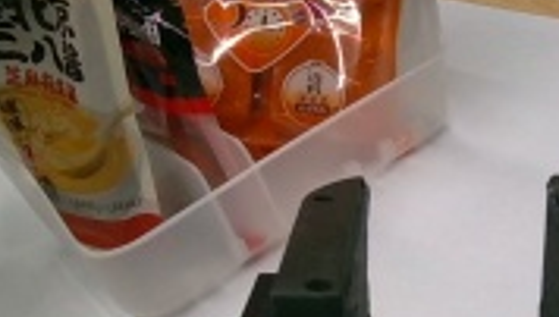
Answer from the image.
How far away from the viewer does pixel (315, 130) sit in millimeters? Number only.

338

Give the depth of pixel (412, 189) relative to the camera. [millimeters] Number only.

362

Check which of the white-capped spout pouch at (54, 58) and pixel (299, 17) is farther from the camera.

pixel (299, 17)

